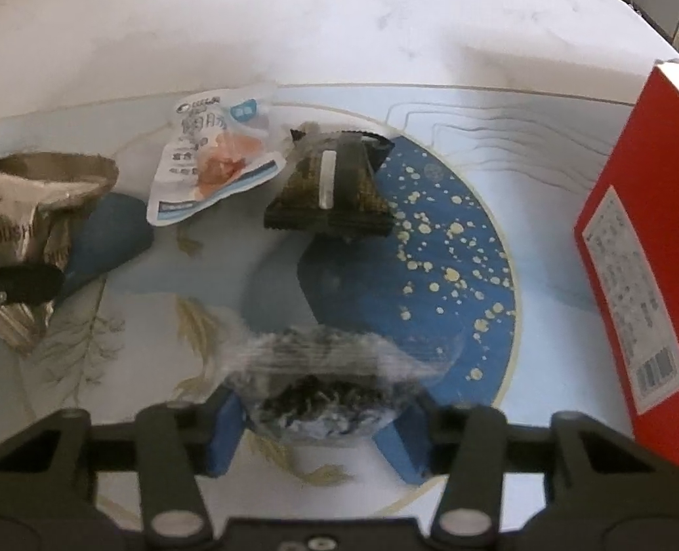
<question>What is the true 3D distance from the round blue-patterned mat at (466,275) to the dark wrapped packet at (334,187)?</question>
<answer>Approximately 7.5 cm.</answer>
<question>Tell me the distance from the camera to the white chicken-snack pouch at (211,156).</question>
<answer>Approximately 24.3 cm.</answer>
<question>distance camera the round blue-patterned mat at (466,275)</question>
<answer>22.5 cm.</answer>
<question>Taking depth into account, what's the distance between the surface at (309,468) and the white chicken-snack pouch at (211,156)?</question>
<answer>It's about 16.2 cm.</answer>
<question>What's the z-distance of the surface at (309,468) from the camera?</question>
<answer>Maybe 17.3 cm.</answer>
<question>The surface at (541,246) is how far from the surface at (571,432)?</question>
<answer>~17.6 cm</answer>
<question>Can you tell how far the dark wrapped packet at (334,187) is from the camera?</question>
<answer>Estimated at 21.1 cm.</answer>
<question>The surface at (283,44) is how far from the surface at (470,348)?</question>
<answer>Approximately 26.4 cm.</answer>
